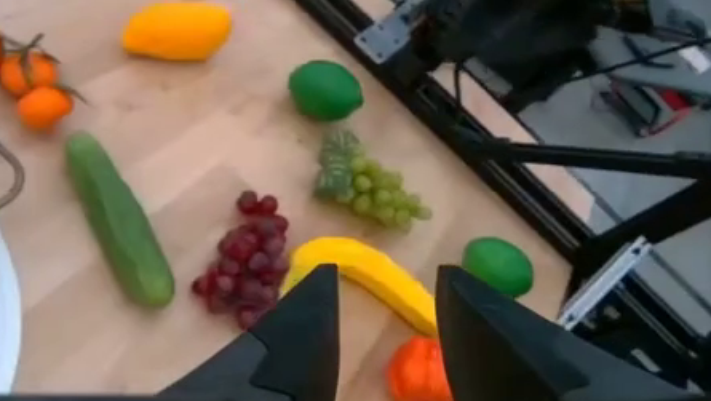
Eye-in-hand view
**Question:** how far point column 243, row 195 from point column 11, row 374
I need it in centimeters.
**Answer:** Point column 243, row 195 and point column 11, row 374 are 23.4 centimeters apart.

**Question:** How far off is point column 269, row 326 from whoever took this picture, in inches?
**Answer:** Point column 269, row 326 is at a depth of 3.0 inches.

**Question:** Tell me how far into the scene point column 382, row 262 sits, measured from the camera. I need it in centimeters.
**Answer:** Relative to the camera, point column 382, row 262 sits at a depth of 52.1 centimeters.

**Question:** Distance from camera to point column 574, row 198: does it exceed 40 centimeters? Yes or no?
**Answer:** Yes

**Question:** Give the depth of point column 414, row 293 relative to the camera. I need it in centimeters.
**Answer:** Measured from the camera, point column 414, row 293 is 52.3 centimeters away.

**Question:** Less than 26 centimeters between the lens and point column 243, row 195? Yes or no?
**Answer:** No

